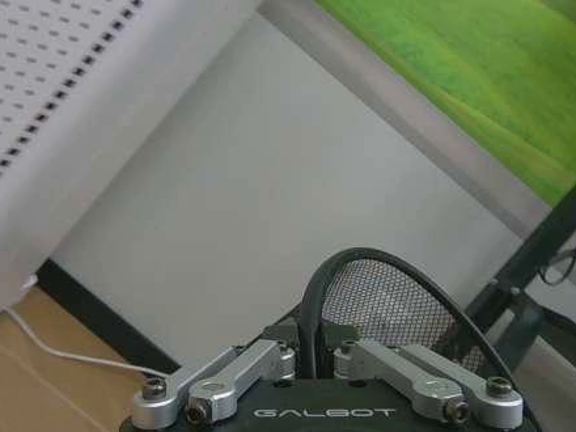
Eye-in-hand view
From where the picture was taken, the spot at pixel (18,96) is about 47 cm away.
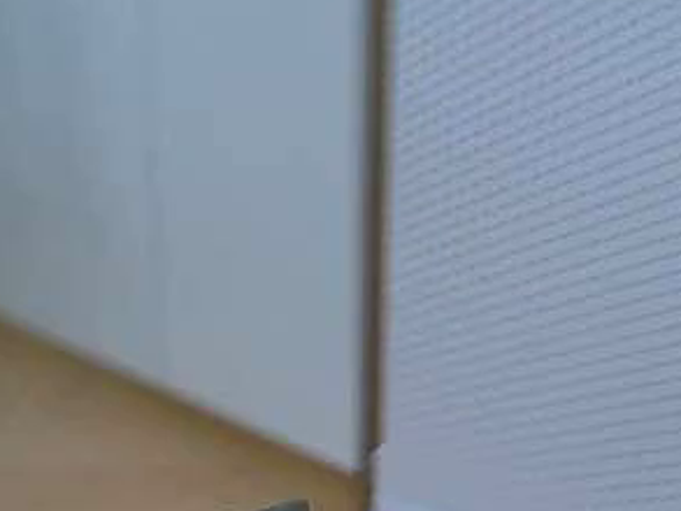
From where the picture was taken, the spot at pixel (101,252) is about 142 cm away.
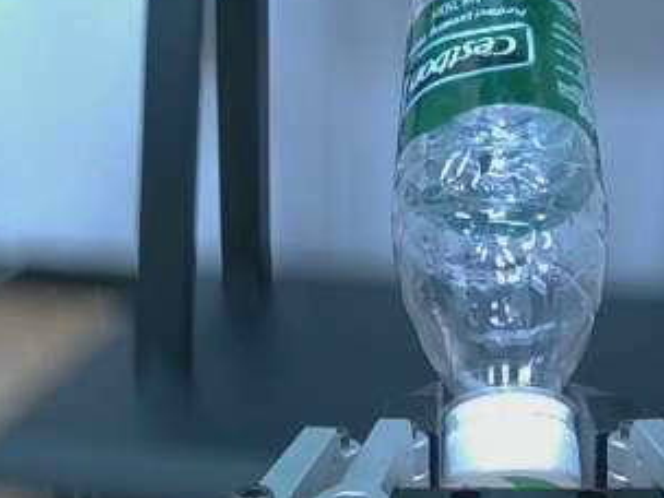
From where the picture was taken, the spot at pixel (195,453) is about 54 cm away.
